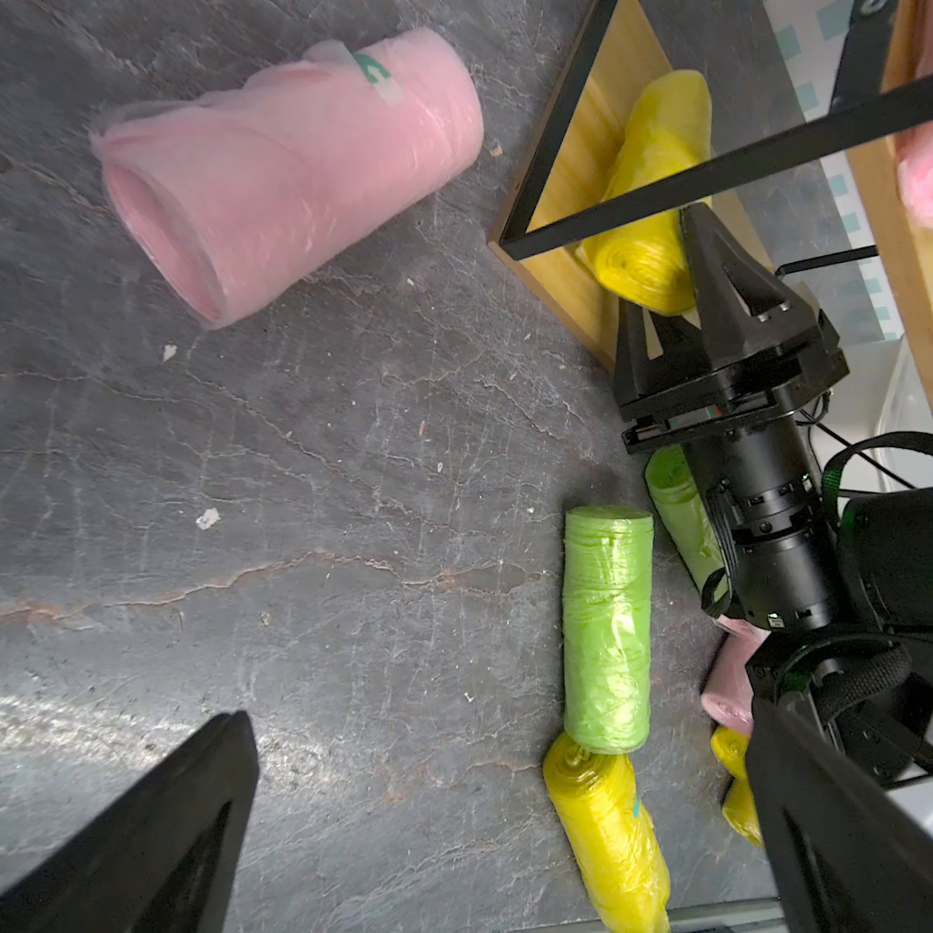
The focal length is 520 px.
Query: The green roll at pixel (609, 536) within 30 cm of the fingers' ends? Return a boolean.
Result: True
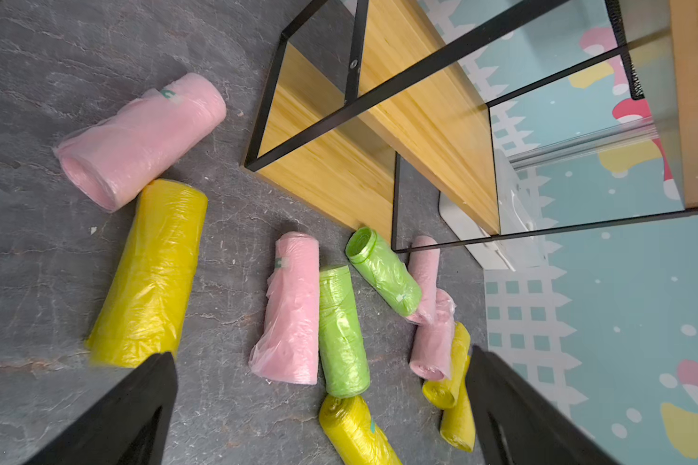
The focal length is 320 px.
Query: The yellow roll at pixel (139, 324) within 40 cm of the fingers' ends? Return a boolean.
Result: True
